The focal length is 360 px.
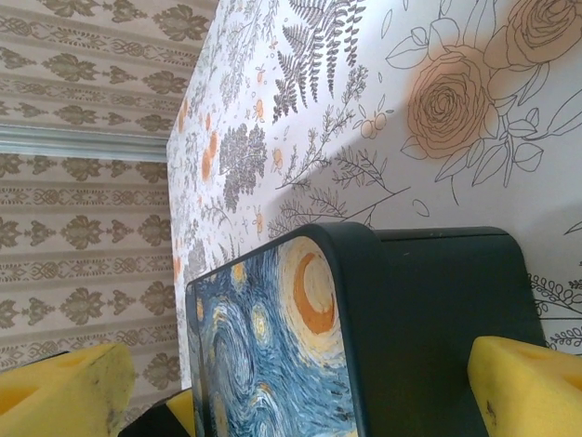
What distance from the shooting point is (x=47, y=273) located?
0.669 metres

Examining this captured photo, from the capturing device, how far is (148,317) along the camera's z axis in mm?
724

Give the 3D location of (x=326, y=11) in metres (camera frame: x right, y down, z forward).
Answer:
(0.022, -0.125, 0.217)

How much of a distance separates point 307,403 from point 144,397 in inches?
28.22

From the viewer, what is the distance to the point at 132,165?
30.89 inches

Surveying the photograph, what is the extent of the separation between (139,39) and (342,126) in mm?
436

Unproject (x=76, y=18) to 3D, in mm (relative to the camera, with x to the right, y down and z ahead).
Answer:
(-272, -255, 461)

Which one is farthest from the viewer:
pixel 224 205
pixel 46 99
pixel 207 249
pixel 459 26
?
pixel 46 99

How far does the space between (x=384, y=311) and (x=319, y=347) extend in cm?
1.8

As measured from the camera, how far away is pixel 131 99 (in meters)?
0.648

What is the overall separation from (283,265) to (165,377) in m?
0.717

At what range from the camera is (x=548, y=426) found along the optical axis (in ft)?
0.215

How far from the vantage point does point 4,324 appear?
62.3 cm

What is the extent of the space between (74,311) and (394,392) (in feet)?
2.434

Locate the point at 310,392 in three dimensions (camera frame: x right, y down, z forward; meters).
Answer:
(0.005, 0.044, 0.091)

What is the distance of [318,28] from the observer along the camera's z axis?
8.88 inches

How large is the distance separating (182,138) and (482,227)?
1.797ft

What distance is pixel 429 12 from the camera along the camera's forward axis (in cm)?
15.0

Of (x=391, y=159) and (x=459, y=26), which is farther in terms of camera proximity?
(x=391, y=159)

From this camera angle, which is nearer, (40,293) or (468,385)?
(468,385)

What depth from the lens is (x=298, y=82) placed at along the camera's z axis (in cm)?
24.9

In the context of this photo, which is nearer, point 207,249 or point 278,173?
point 278,173

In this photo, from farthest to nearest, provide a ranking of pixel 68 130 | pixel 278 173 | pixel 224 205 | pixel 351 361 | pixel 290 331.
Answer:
pixel 68 130 → pixel 224 205 → pixel 278 173 → pixel 290 331 → pixel 351 361
